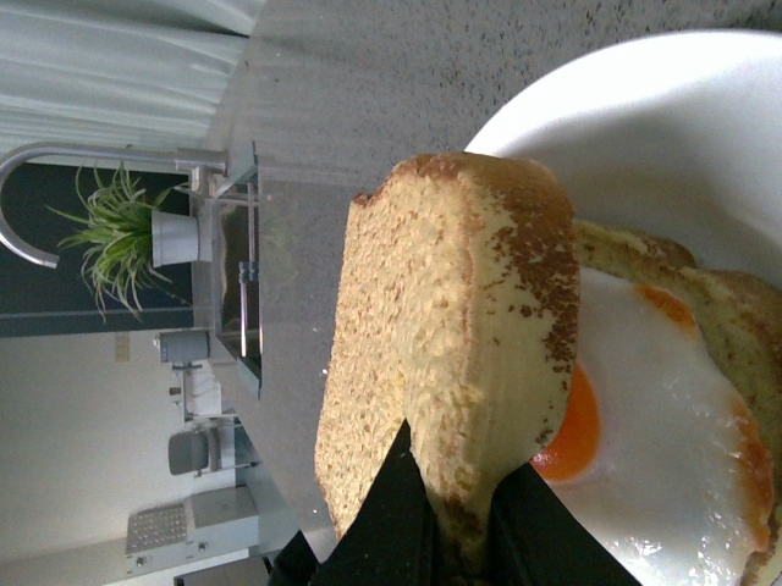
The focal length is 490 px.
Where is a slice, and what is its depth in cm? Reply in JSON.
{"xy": [451, 354], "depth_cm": 7.1}
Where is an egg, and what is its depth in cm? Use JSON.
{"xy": [649, 427], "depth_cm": 11.2}
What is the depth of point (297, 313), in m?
0.541
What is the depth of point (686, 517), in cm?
10.7
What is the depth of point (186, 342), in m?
1.389
